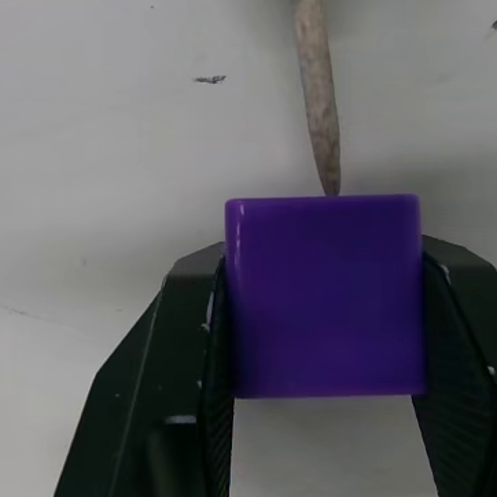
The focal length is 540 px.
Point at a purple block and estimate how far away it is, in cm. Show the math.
Pixel: (324, 293)
Endpoints: (322, 196), (327, 395)
Apparent span = √((327 − 322)² + (395 − 196)²) = 199 px
Physical span ≈ 2.8 cm
Distance = focal length × physical span / apparent span = 540 × 2.8 / 199 = 7.6 cm
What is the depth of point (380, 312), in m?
0.077
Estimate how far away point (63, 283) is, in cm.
10.1
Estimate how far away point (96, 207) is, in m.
0.103
